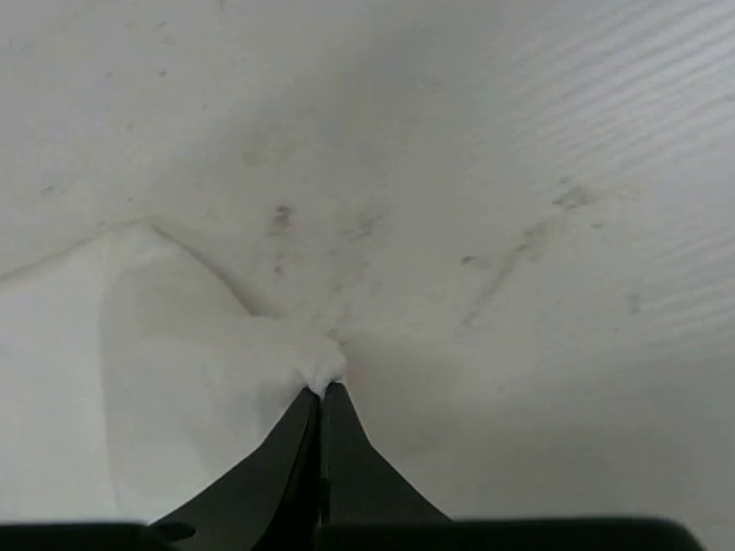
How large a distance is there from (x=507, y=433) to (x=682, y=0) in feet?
0.43

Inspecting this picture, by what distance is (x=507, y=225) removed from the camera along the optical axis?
0.21 m

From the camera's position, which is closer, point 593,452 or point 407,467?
point 593,452

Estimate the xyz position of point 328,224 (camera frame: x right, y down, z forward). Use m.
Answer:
(-0.013, -0.017, 0.230)

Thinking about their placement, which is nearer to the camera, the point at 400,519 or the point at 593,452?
the point at 400,519

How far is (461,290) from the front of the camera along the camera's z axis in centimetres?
21.2

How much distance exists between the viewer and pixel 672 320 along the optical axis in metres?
0.19

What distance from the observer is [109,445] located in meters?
0.27

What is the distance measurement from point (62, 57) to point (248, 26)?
91 millimetres

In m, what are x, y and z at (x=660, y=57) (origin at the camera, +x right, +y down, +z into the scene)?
(0.079, -0.059, 0.187)

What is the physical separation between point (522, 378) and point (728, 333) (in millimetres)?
57

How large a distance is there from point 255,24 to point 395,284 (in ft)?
0.34

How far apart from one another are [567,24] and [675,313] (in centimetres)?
8.6

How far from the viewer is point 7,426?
0.29m

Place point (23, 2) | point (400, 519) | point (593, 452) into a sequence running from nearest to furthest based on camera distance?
point (400, 519) → point (593, 452) → point (23, 2)

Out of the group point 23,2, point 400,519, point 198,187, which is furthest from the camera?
point 23,2

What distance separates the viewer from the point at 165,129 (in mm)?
256

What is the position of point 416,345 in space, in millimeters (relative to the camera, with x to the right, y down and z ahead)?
(16, 23, 220)

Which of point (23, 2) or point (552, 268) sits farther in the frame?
point (23, 2)

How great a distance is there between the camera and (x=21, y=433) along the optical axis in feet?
0.96

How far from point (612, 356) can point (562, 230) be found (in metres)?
0.04

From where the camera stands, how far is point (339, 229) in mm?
229

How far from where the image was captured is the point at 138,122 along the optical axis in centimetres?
26.2
